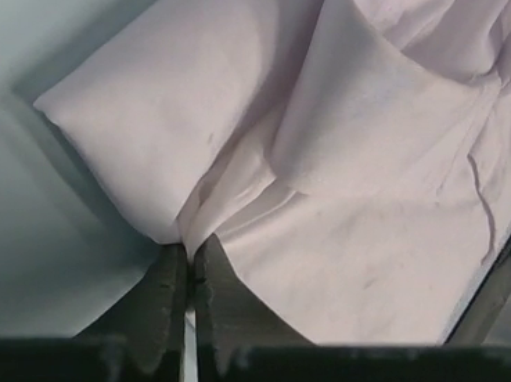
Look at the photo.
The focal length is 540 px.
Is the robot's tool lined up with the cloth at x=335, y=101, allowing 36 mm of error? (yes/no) No
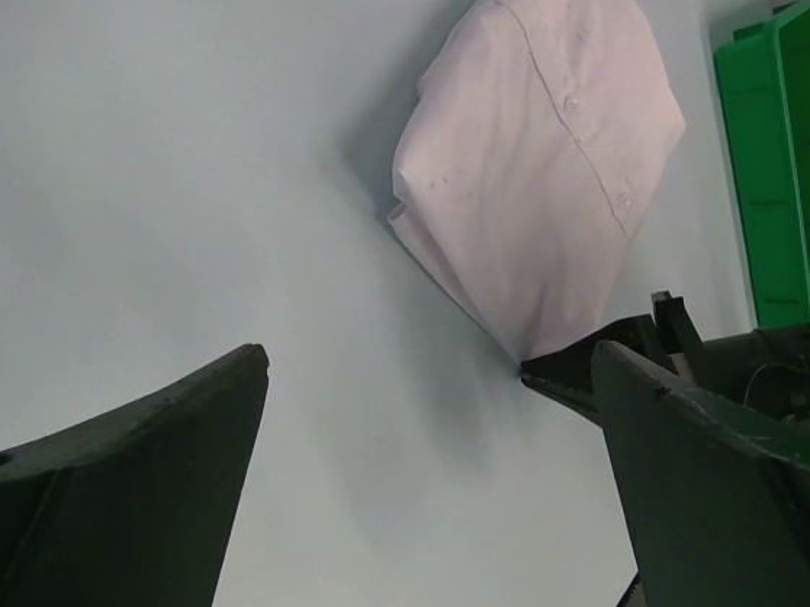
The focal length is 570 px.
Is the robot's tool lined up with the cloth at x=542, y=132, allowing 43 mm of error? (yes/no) No
